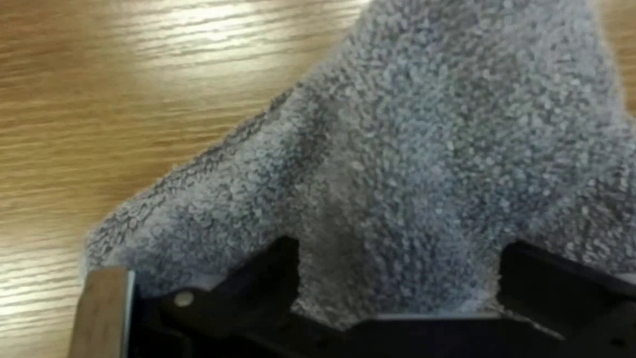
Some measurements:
In this photo, of the fuzzy grey towel at (431, 138) and the spot at (297, 327), the more distant one is the fuzzy grey towel at (431, 138).
From the viewpoint of this photo, the spot at (582, 64) is 5 inches away.
The photo places the spot at (103, 142) at a depth of 6 inches.
Looking through the camera, the spot at (58, 142) is about 6 inches away.
From the fuzzy grey towel at (431, 138) to the spot at (59, 85) it is 6 inches.
From the viewpoint of this photo, the spot at (431, 76) is 5 inches away.
